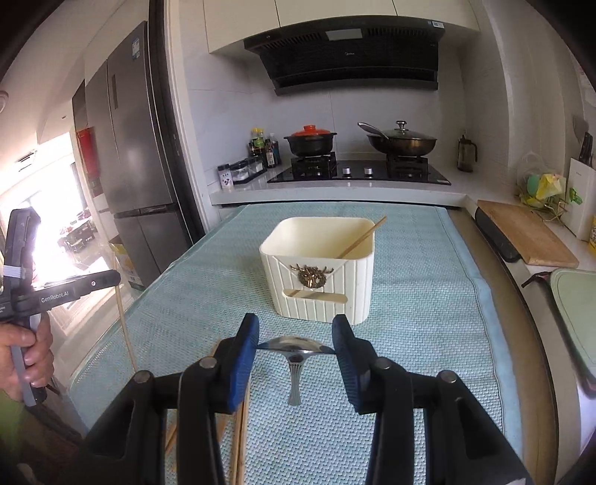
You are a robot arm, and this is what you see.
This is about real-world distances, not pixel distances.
> dist the spot at (293, 204) to the spot at (235, 367)? Reply in plain English.
Around 0.769 m, point to point.
> Between the spot at (411, 197) and the spot at (139, 280), what's the distance? Reply in plain English.
roughly 2.045 m
> Distance of the spot at (193, 93) relative to the spot at (427, 319)? Reply in plain English.
I get 1.110 m.
> What's the extra depth of the spot at (139, 280) beyond the spot at (293, 204)? Reply in plain English.
That's about 0.857 m.
> Which one's nearer, the spot at (391, 367) or the spot at (427, 319)? Reply in plain English.
Looks like the spot at (391, 367).
